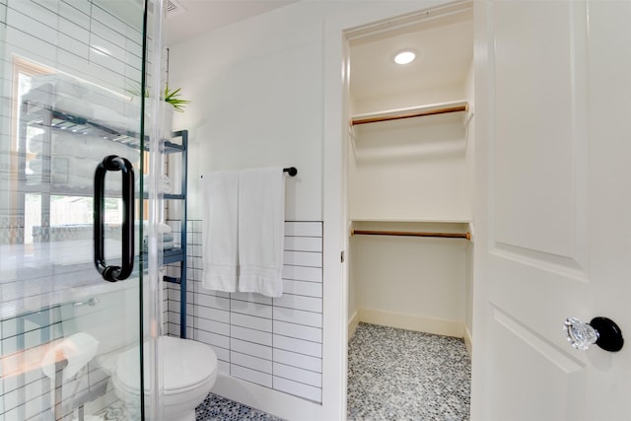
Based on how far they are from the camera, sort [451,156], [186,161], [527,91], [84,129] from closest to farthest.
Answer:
[527,91]
[84,129]
[186,161]
[451,156]

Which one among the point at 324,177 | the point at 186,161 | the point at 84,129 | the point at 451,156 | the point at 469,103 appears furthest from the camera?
the point at 451,156

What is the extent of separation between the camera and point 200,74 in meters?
1.69

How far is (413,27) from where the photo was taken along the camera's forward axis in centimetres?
125

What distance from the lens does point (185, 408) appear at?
42.9 inches

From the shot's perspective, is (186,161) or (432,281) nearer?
(186,161)

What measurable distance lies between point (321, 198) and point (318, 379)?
0.97m

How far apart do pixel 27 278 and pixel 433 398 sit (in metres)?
2.04

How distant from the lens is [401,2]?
1.19m

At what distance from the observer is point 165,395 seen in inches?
39.6

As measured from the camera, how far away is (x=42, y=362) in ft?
2.45

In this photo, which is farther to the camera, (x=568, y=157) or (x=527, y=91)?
(x=527, y=91)

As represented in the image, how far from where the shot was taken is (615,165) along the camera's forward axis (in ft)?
1.48

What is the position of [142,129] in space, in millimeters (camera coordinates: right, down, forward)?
(-464, -217, 669)

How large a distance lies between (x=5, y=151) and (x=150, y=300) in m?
0.56

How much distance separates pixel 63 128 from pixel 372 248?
2395mm

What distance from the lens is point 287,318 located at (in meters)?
1.42

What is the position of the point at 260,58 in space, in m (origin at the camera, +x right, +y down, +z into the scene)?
(-0.33, -0.92, 1.51)

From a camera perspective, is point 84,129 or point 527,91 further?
point 84,129

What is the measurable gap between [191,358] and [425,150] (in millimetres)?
2408

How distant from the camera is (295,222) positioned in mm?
1431

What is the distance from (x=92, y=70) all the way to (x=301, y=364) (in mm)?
1577

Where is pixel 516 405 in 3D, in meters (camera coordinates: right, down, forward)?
(0.57, 0.56, 0.72)
